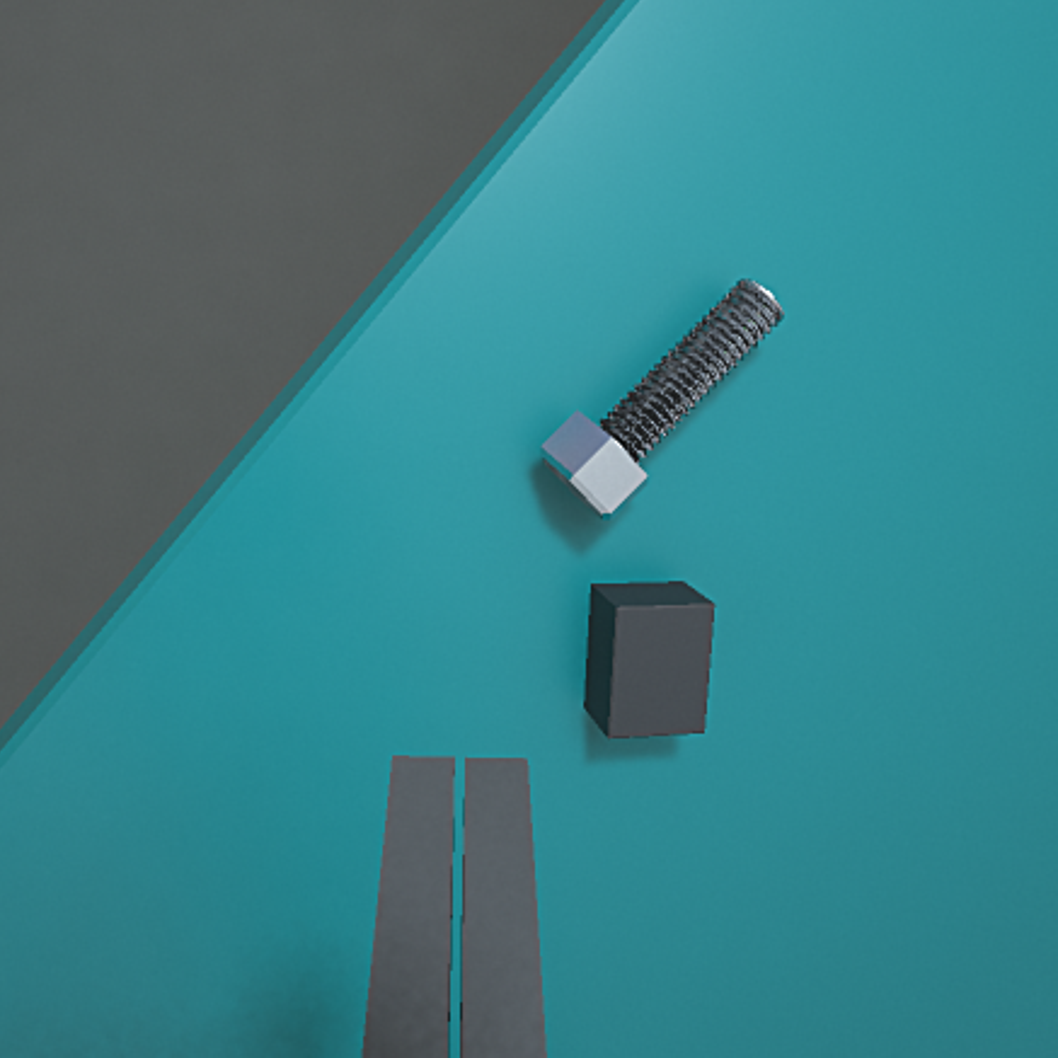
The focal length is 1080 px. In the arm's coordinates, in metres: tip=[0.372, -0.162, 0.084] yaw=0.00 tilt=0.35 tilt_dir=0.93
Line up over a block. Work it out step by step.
Block: at (647, 659)
Where the gripper would land: (338, 524)
Offset right in the picture ≈ 0.060 m
Offset up in the picture ≈ -0.026 m
Picture right, in the arm's axes = (cos(yaw), sin(yaw)) = (cos(0.00), sin(0.00)) = (1.000, 0.000)
Picture up, in the arm's axes = (-sin(yaw), cos(yaw)) = (0.000, 1.000)
Move = offset right × picture right + offset up × picture up = 0.060 × (1.000, 0.000) + (-0.026) × (0.000, 1.000) = (0.060, -0.026) m
New position = tip + move = (0.372, -0.162) + (0.060, -0.026) = (0.432, -0.188) m
Distance to move = √(0.060² + (-0.026)²) = 0.065 m
Lined up before moving (within 0.02 m)? 0.065 ≥ 0.02, so no
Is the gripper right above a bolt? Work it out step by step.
Bolt: at (657, 403)
Where the gripper would land: (338, 524)
Offset right in the picture ≈ 0.060 m
Offset up in the picture ≈ 0.025 m
Picture right, in the arm's axes = (cos(yaw), sin(yaw)) = (cos(0.00), sin(0.00)) = (1.000, 0.000)
Picture up, in the arm's axes = (-sin(yaw), cos(yaw)) = (0.000, 1.000)
Move = offset right × picture right + offset up × picture up = 0.060 × (1.000, 0.000) + 0.025 × (0.000, 1.000) = (0.060, 0.025) m
New position = tip + move = (0.372, -0.162) + (0.060, 0.025) = (0.432, -0.137) m
Distance to move = √(0.060² + 0.025²) = 0.065 m
Lined up (within 0.02 m)? 0.065 ≥ 0.02, so no
